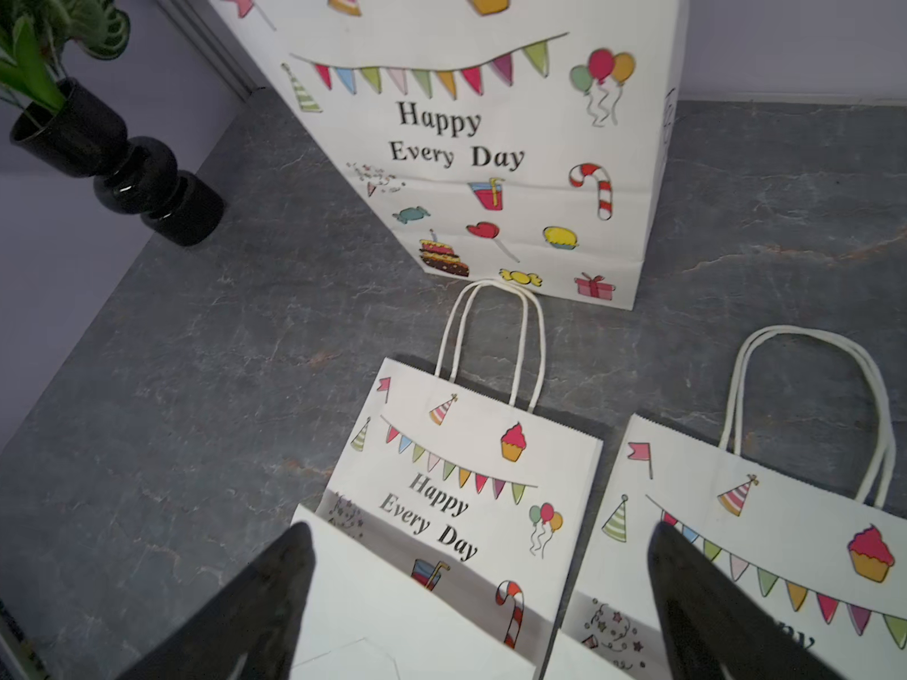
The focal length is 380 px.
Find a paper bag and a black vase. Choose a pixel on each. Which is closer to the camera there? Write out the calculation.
Paper bag: at (460, 485), depth ≈ 30.8 cm
Black vase: at (79, 140), depth ≈ 41.2 cm
Depths: 30.8 < 41.2
Answer: paper bag
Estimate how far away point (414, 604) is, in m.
0.261
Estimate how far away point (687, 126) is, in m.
0.377
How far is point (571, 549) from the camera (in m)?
0.268
